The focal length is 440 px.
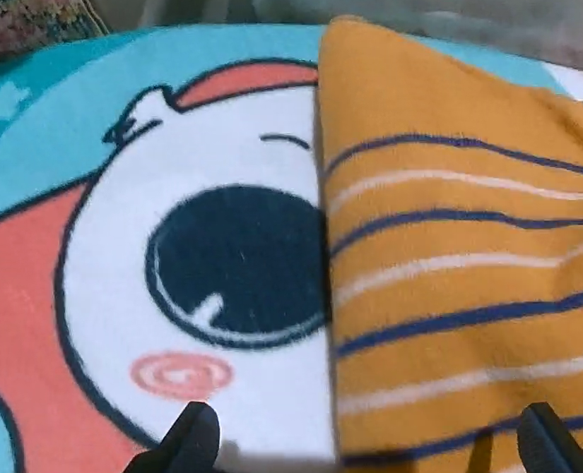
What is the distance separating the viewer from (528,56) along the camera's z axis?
0.346 meters

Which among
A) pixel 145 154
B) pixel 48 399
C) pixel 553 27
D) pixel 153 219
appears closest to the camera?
pixel 48 399

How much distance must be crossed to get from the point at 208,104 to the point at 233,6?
15.9 centimetres

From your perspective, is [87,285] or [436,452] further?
[87,285]

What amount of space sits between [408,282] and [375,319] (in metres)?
0.019

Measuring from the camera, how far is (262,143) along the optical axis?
266mm

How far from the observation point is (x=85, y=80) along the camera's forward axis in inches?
12.10

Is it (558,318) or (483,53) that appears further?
(483,53)

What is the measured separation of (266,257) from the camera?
22.3cm

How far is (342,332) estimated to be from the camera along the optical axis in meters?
0.166

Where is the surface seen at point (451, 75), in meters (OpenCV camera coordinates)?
(0.088, -0.096, 0.228)

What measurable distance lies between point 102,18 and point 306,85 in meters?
0.256

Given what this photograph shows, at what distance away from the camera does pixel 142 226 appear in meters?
0.232

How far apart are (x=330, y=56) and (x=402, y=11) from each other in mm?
137

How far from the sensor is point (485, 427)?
13.2cm

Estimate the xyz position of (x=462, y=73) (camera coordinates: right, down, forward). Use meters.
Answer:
(0.097, -0.099, 0.231)

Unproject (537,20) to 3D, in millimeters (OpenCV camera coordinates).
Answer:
(205, -201, 306)

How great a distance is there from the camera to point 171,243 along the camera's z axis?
0.744 feet

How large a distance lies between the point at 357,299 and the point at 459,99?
127mm

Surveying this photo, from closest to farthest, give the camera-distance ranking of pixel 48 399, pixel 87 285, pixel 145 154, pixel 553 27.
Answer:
pixel 48 399, pixel 87 285, pixel 145 154, pixel 553 27

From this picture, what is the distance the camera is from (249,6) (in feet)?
1.185

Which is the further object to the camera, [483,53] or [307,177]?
[483,53]

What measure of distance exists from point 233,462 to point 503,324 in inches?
4.97
